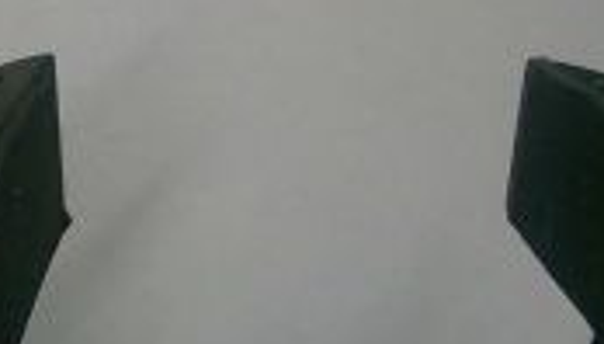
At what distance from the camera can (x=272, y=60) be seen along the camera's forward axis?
193 mm

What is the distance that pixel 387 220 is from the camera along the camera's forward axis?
0.19 metres

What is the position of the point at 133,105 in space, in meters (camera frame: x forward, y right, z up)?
(0.170, -0.039, 0.015)

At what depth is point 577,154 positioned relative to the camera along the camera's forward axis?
9.6cm

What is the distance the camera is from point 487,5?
0.24 metres

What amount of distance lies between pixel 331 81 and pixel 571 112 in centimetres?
10.8

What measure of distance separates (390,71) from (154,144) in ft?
0.25

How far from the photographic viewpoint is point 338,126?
0.20 metres

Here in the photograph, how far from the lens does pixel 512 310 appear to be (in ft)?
0.65

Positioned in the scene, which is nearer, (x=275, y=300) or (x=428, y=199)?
(x=275, y=300)

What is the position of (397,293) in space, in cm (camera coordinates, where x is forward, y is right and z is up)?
(18.5, 2.2, -2.8)

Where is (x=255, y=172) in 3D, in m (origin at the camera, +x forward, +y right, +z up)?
(0.178, -0.011, 0.000)

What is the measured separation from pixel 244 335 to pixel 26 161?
8.6cm

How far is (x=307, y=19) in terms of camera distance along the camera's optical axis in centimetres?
20.4

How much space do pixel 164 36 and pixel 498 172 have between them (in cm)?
9.9

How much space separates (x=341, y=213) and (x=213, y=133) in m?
0.04

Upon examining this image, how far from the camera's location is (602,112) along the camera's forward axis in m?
0.09

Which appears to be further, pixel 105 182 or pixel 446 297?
pixel 446 297

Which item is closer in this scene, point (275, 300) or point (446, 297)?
point (275, 300)

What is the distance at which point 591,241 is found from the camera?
0.309 feet

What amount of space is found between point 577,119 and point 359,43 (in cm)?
11.9
